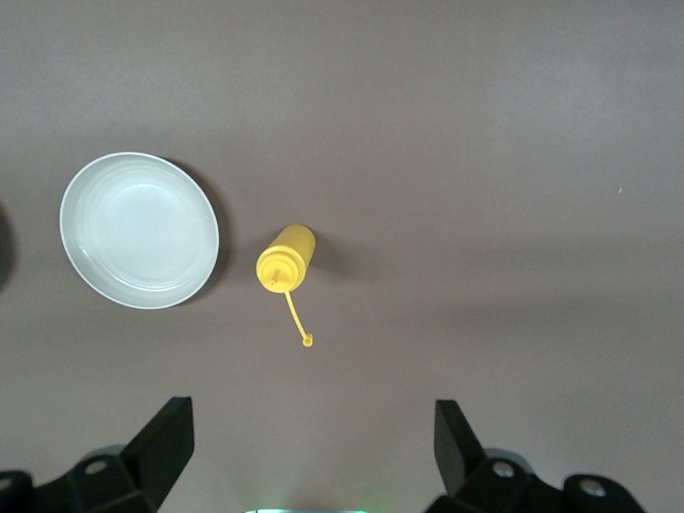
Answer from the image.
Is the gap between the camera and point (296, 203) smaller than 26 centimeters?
no

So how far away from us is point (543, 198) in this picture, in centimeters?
51.6 centimeters

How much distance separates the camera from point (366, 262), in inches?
21.2 inches

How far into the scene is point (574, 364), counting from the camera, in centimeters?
57.4 centimeters

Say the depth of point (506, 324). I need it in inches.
22.0 inches

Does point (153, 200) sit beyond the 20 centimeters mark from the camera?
yes

